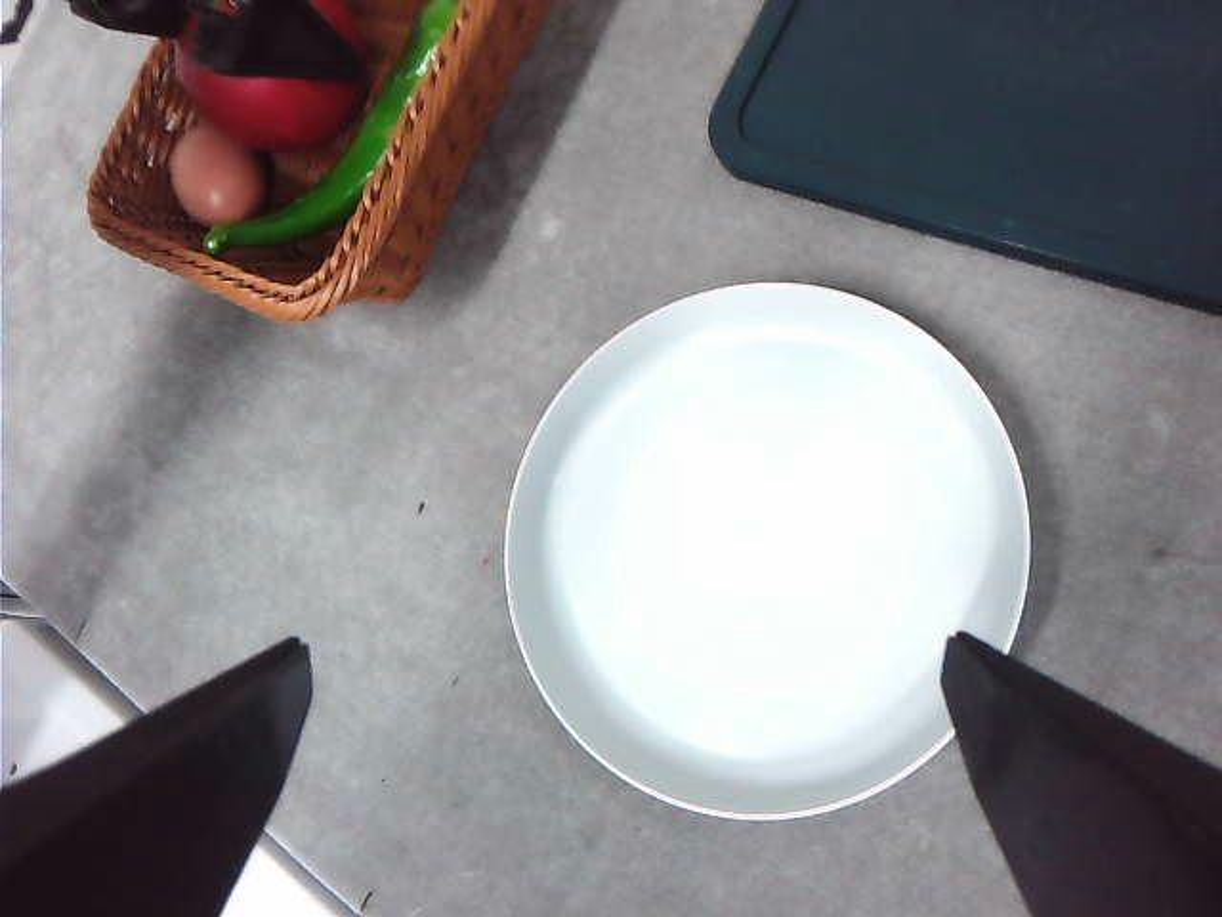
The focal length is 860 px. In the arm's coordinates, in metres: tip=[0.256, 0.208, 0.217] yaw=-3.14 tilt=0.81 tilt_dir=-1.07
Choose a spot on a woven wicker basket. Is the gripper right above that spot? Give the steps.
Woven wicker basket: pixel (371, 258)
Going straight down, the gripper lands at: (880, 710)
Offset right in the picture ~ -0.174 m
Offset up in the picture ~ 0.172 m
Picture right, in the arm's axes = (cos(yaw), sin(yaw)) = (cos(-3.14), sin(-3.14)) = (-1.000, -0.002)
Picture up, in the arm's axes = (-sin(yaw), cos(yaw)) = (0.002, -1.000)
Move = offset right * picture right + offset up * picture up = -0.174 * (-1.000, -0.002) + 0.172 * (0.002, -1.000) = (0.174, -0.172) m
New position = tip + move = (0.256, 0.208) + (0.174, -0.172) = (0.430, 0.036) m
Distance to move = sqrt(0.174**2 + (-0.172)**2) = 0.245 m
Lined up (within 0.02 m)? 0.245 >= 0.02, so no
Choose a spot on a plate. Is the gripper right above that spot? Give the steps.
Plate: pixel (770, 497)
Going straight down, the gripper lands at: (880, 710)
Offset right in the picture ~ -0.033 m
Offset up in the picture ~ 0.073 m
Picture right, in the arm's axes = (cos(yaw), sin(yaw)) = (cos(-3.14), sin(-3.14)) = (-1.000, -0.002)
Picture up, in the arm's axes = (-sin(yaw), cos(yaw)) = (0.002, -1.000)
Move = offset right * picture right + offset up * picture up = -0.033 * (-1.000, -0.002) + 0.073 * (0.002, -1.000) = (0.033, -0.073) m
New position = tip + move = (0.256, 0.208) + (0.033, -0.073) = (0.289, 0.135) m
Distance to move = sqrt(0.033**2 + (-0.073)**2) = 0.080 m
Lined up (within 0.02 m)? 0.080 >= 0.02, so no
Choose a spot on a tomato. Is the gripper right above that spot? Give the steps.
Tomato: pixel (270, 113)
Going straight down, the gripper lands at: (880, 710)
Offset right in the picture ~ -0.236 m
Offset up in the picture ~ 0.257 m
Picture right, in the arm's axes = (cos(yaw), sin(yaw)) = (cos(-3.14), sin(-3.14)) = (-1.000, -0.002)
Picture up, in the arm's axes = (-sin(yaw), cos(yaw)) = (0.002, -1.000)
Move = offset right * picture right + offset up * picture up = -0.236 * (-1.000, -0.002) + 0.257 * (0.002, -1.000) = (0.237, -0.257) m
New position = tip + move = (0.256, 0.208) + (0.237, -0.257) = (0.493, -0.049) m
Distance to move = sqrt(0.237**2 + (-0.257)**2) = 0.350 m
Lined up (within 0.02 m)? 0.350 >= 0.02, so no
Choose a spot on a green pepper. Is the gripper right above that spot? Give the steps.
Green pepper: pixel (333, 199)
Going straight down, the gripper lands at: (880, 710)
Offset right in the picture ~ -0.212 m
Offset up in the picture ~ 0.218 m
Picture right, in the arm's axes = (cos(yaw), sin(yaw)) = (cos(-3.14), sin(-3.14)) = (-1.000, -0.002)
Picture up, in the arm's axes = (-sin(yaw), cos(yaw)) = (0.002, -1.000)
Move = offset right * picture right + offset up * picture up = -0.212 * (-1.000, -0.002) + 0.218 * (0.002, -1.000) = (0.212, -0.218) m
New position = tip + move = (0.256, 0.208) + (0.212, -0.218) = (0.468, -0.010) m
Distance to move = sqrt(0.212**2 + (-0.218)**2) = 0.304 m
Lined up (within 0.02 m)? 0.304 >= 0.02, so no
